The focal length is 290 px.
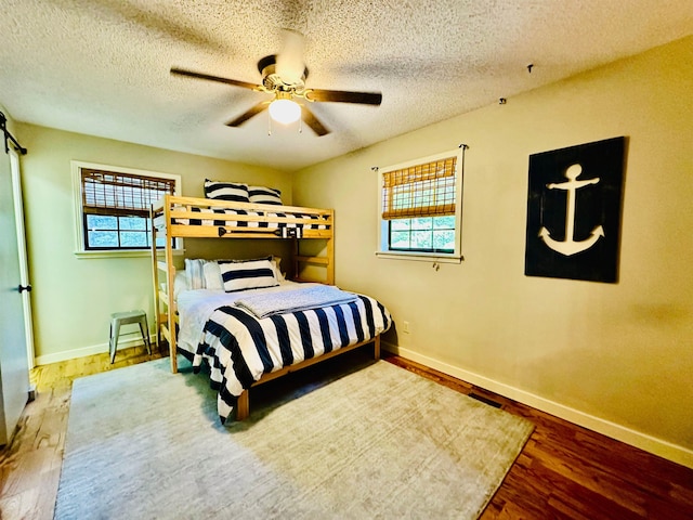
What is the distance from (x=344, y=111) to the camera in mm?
2461

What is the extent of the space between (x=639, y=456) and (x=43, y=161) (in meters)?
5.30

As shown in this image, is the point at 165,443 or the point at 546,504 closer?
the point at 546,504

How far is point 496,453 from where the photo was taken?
68.3 inches

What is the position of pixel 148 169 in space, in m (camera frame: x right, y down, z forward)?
(-2.33, -1.07, 3.42)

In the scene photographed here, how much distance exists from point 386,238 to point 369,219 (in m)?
0.31

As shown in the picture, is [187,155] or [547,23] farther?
[187,155]

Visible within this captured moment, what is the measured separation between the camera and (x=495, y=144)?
2357mm

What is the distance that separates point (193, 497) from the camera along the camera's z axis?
1.41 meters

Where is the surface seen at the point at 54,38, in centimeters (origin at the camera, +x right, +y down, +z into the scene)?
(-159, -121, 158)

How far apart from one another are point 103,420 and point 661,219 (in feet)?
12.4

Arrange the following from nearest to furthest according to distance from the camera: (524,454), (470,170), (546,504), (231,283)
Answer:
(546,504) → (524,454) → (470,170) → (231,283)

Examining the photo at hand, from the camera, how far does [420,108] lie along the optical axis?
2.45 metres

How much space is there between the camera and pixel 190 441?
181cm

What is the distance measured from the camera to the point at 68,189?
2975 millimetres

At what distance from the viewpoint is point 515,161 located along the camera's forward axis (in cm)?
225

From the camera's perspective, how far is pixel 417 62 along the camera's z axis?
1.81 m

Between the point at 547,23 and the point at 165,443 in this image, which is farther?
the point at 165,443

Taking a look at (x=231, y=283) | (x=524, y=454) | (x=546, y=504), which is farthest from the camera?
(x=231, y=283)

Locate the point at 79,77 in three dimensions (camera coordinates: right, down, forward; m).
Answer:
(-1.81, -1.24, 1.97)

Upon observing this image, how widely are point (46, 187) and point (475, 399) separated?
14.6ft

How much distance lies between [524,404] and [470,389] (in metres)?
0.40

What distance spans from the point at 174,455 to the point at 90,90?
102 inches
